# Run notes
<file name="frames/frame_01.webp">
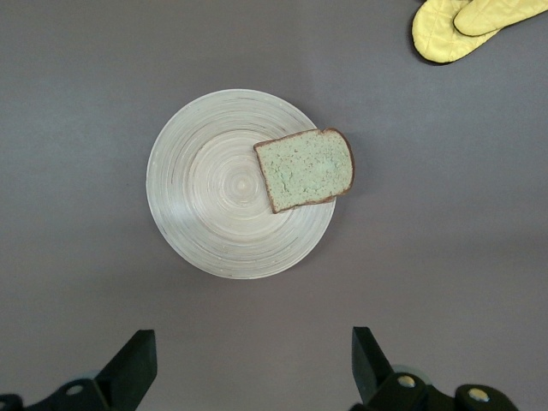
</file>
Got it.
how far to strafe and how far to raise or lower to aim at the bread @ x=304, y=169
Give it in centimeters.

Right: 5.1 cm and up: 9.3 cm.

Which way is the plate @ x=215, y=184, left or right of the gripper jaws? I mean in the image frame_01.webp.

Left.

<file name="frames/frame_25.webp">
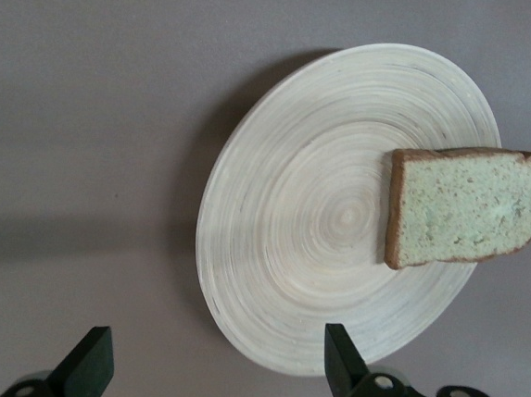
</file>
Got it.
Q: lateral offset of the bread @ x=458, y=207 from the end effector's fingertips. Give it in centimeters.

Right: 20.6 cm.

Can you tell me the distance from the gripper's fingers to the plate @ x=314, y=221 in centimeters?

18.0 cm.

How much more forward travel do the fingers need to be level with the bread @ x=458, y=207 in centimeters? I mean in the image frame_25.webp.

16.5 cm.

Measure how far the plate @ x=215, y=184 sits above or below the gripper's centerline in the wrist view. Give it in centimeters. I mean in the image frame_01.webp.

Up: 6.9 cm.

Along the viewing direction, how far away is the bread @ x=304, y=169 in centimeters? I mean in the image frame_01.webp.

50.2 cm.

